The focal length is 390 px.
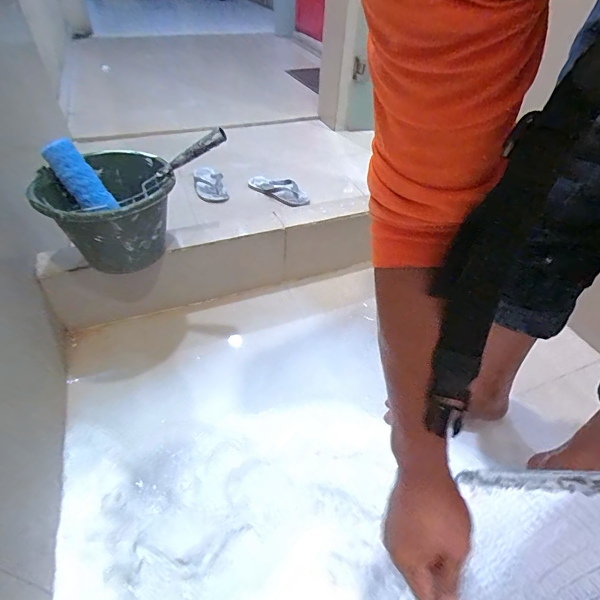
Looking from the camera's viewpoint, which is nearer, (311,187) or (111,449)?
(111,449)

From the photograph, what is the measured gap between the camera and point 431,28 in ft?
0.715

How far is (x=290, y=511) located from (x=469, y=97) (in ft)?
2.018

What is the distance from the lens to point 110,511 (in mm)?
578

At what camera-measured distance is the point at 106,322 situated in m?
0.877

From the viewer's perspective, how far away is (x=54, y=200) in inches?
27.51

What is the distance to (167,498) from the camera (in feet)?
2.018

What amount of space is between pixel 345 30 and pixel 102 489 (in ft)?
5.528

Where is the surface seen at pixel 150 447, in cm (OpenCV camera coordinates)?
(-26.2, 25.9, 67.8)

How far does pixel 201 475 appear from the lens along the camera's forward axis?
0.646 meters

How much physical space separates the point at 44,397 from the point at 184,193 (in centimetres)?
72.8

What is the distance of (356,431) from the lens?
0.724 meters

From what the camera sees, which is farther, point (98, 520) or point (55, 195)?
point (55, 195)

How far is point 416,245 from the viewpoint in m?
0.326

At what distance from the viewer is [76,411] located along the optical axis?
701 mm

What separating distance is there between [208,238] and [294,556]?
24.39 inches

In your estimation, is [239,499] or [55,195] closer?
[239,499]

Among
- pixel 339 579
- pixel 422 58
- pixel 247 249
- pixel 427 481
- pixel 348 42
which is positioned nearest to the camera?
pixel 422 58

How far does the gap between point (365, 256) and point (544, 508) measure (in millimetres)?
688

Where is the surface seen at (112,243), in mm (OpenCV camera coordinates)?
(-342, -103, 701)

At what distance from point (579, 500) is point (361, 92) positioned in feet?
5.219

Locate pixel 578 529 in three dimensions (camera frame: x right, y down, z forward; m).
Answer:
(0.311, 0.257, 0.432)

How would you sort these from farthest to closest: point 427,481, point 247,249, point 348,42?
point 348,42
point 247,249
point 427,481
